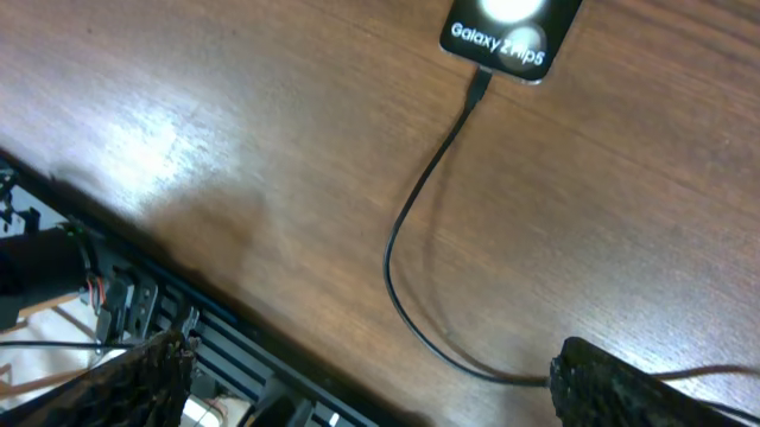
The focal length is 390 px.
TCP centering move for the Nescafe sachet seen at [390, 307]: no Nescafe sachet visible
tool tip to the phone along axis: 7.4 in
